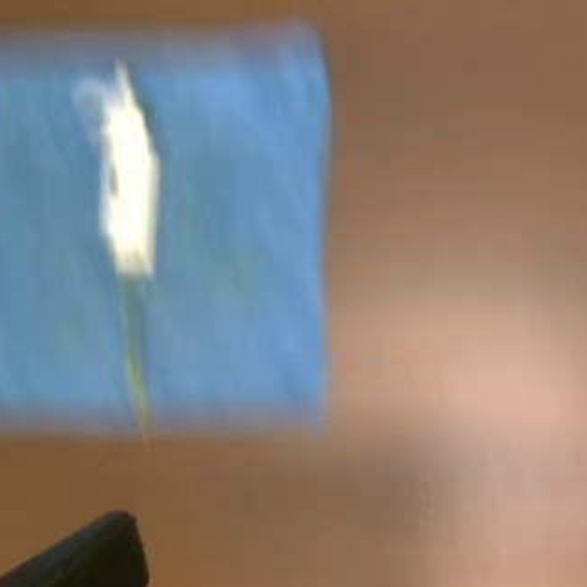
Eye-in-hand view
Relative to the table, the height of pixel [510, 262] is 0.00 m.
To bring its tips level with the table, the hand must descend 0.38 m.
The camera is 0.48 m above the table.
